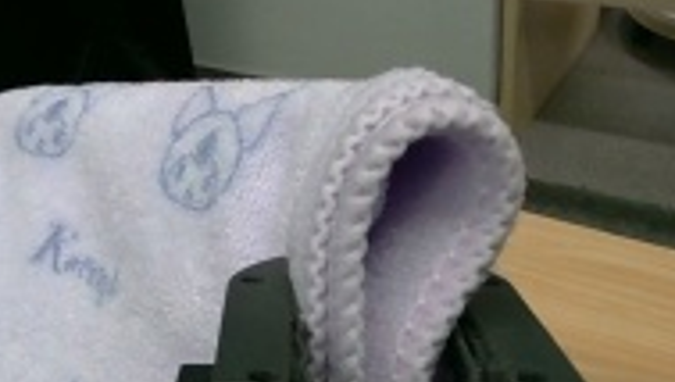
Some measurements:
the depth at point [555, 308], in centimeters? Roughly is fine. 42 cm
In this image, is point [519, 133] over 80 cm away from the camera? Yes
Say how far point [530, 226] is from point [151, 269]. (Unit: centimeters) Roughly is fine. 38 cm
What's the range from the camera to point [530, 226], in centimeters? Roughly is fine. 48 cm
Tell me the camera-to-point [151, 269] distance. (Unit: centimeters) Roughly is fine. 13 cm
